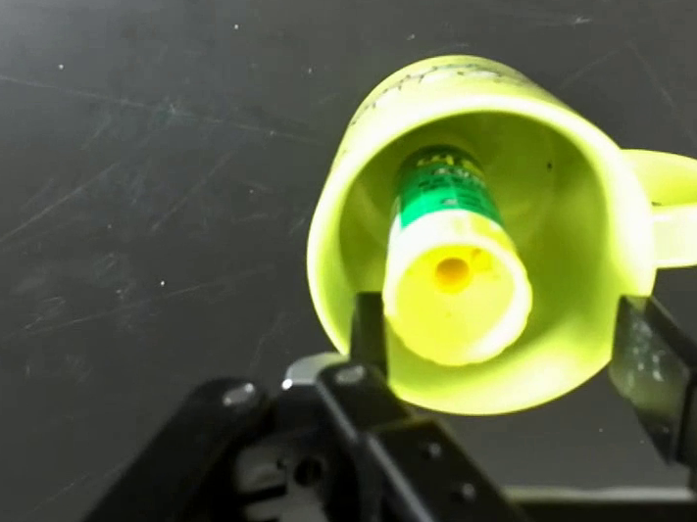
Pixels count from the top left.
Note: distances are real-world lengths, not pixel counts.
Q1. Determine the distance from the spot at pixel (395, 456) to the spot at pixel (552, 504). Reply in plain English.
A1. The straight-line distance between the spot at pixel (395, 456) and the spot at pixel (552, 504) is 22 mm.

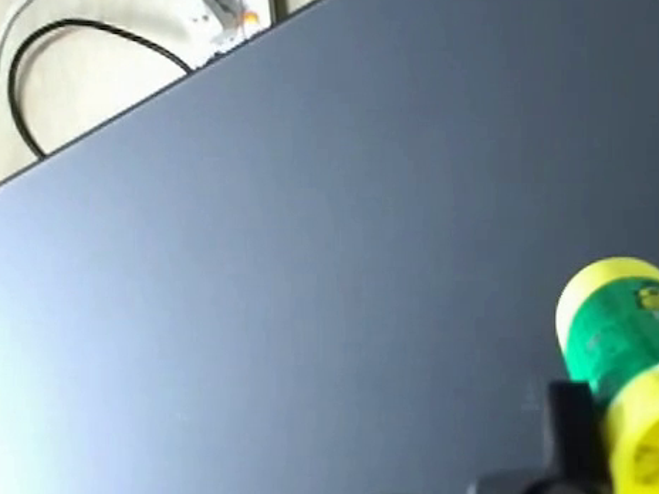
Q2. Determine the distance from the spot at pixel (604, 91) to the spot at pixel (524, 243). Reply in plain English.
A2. The straight-line distance between the spot at pixel (604, 91) and the spot at pixel (524, 243) is 50 mm.

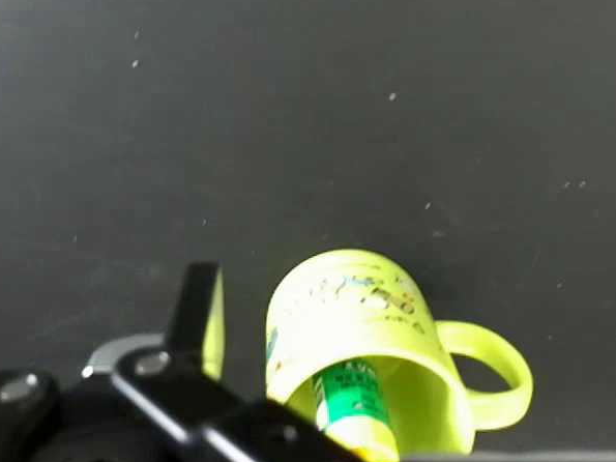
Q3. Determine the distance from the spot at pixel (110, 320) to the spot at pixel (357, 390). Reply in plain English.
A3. The straight-line distance between the spot at pixel (110, 320) and the spot at pixel (357, 390) is 150 mm.

